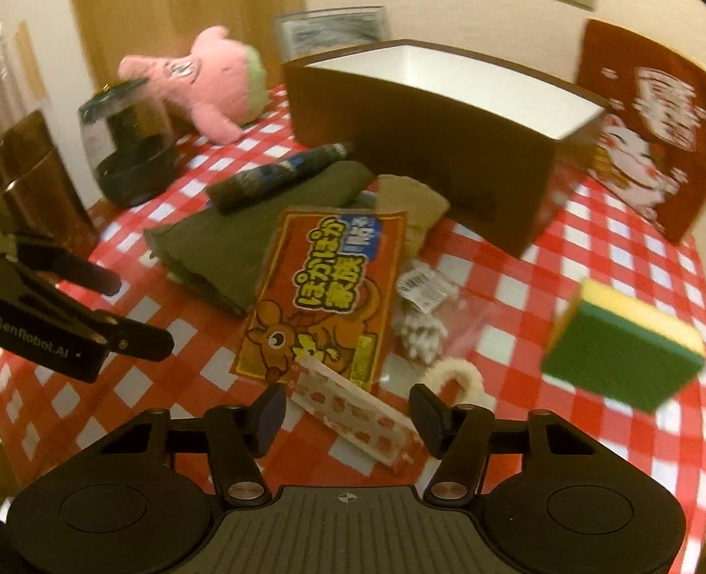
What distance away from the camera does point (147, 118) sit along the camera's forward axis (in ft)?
1.107

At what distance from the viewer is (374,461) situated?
0.184 meters

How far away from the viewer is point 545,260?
0.938ft

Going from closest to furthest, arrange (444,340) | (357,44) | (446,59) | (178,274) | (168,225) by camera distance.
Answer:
(444,340) < (178,274) < (168,225) < (446,59) < (357,44)

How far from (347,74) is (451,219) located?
0.593 ft

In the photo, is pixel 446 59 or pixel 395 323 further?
pixel 446 59

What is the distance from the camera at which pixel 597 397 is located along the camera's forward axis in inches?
7.74

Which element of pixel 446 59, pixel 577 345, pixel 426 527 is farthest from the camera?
pixel 446 59

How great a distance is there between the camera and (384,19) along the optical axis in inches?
21.18

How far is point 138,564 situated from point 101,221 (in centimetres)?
48.7

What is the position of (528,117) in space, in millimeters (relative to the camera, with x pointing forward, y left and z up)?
(406, -250, 245)

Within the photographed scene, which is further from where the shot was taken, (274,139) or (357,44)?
(357,44)

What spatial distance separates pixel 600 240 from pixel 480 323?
197mm

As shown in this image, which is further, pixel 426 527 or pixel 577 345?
pixel 577 345

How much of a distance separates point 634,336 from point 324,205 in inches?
9.97

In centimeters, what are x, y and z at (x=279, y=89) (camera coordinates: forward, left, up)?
(64.0, 15.4, 42.4)

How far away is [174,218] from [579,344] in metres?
0.410

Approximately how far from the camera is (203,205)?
37.2 cm

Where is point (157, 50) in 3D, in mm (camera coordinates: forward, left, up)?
(397, 312, 391)

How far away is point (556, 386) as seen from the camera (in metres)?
0.207

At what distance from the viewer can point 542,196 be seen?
232mm

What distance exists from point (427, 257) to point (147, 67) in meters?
0.473

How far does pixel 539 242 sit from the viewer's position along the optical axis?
11.83 inches
